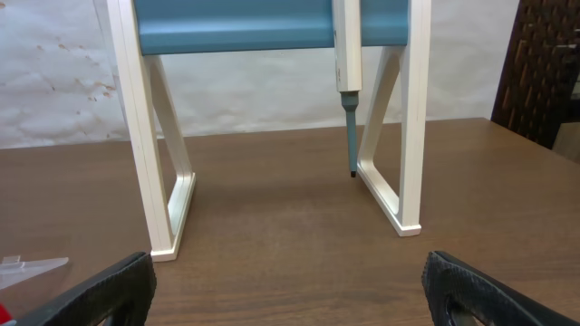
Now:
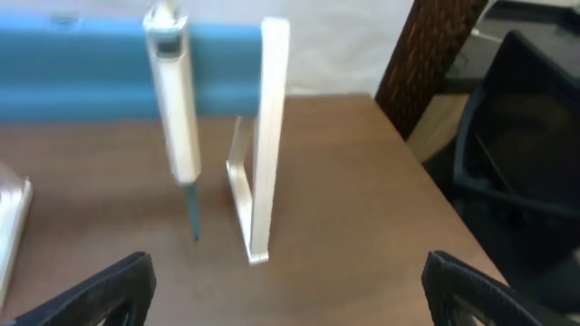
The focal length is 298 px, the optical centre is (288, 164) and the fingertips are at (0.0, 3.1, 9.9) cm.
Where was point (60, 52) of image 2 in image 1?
out of view
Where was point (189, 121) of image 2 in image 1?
[358, 33]
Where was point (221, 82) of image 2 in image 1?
[378, 13]
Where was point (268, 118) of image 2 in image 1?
[418, 42]
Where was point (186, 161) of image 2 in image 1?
[356, 72]
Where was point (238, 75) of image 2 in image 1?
[391, 6]
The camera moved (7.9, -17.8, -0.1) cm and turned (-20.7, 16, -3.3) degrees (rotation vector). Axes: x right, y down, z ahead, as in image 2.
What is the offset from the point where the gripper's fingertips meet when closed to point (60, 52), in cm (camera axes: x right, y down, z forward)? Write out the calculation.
Same point in image 1: out of view, so can't triangulate
Depth by eye ≈ 19.0 cm
Right of the camera ≈ -14.7 cm
Down from the camera ≈ -7.3 cm
Offset = (right, down, depth) − fingertips = (-14.7, -7.3, 19.0) − (0.0, 3.1, 9.9) = (-14.7, -10.4, 9.1) cm
Between the fingers? no
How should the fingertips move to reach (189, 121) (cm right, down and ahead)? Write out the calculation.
Same point in image 1: (358, 33)
Lens distortion: small
Without the rotation = (358, 33) rotated by (20.7, -16, 3.3) degrees = (293, -117)
Shift in y = -117 − 121 = -238 px
Pixels from centre = -117 − 164 = -281 px
Depth = (focal length × move down − pixels from centre × move ahead) / shift = (298 × (-17.8) − (-281) × (-0.1)) / (-238) = (-5304.4 − 28.1) / (-238) = -5332.5 / (-238) = 22.4 cm
Right of the camera = (x − centre x) × depth / focal length = (189 − 288) × 22.4 / 298 = -7.4 cm
Down from the camera = (y − centre y) × depth / focal length = (121 − 164) × 22.4 / 298 = -3.2 cm
Offset = (right, down, depth) − fingertips = (-7.4, -3.2, 22.4) − (0.0, 3.1, 9.9) = (-7.4, -6.3, 12.5) cm
Between the fingers? no
